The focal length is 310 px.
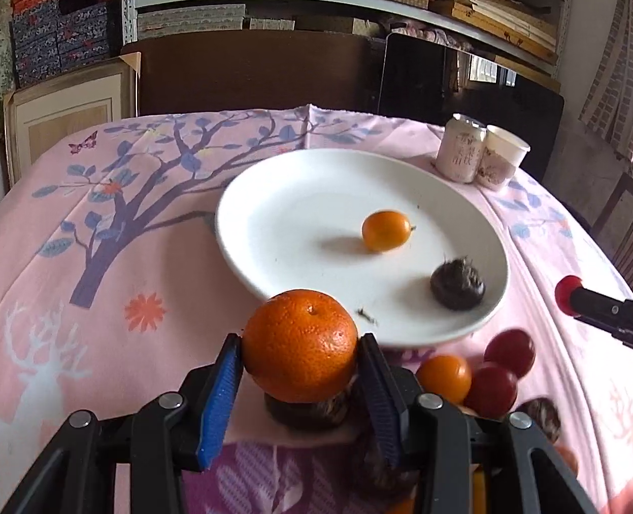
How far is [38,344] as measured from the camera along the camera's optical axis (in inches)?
6.02

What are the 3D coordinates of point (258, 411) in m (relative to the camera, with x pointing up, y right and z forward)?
(-0.088, -0.032, 0.160)

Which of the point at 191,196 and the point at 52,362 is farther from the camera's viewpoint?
the point at 191,196

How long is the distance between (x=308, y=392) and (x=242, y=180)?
0.22 metres

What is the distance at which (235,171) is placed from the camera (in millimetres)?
351

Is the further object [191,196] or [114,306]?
[191,196]

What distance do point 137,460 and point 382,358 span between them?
3.10 inches

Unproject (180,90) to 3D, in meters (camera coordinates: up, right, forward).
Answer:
(0.584, -0.461, 0.901)

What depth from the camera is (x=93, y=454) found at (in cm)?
4.9

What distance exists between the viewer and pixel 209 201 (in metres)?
0.30

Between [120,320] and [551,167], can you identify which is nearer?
[120,320]

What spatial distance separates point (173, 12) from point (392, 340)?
120.6cm

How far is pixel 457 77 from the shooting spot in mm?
940

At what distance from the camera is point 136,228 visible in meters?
0.26

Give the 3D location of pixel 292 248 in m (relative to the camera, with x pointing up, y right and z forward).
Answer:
(0.007, -0.019, 0.255)

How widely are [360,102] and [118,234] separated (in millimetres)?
1021

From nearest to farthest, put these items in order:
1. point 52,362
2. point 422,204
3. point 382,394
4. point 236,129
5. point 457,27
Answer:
1. point 382,394
2. point 52,362
3. point 422,204
4. point 236,129
5. point 457,27

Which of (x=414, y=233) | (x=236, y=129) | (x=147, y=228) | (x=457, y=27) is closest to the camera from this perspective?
(x=147, y=228)

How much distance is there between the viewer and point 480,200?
378mm

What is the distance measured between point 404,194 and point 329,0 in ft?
3.13

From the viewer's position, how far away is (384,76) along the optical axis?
0.93 m

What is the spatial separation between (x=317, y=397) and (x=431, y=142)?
1.712 feet

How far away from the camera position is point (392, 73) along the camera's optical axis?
0.92m
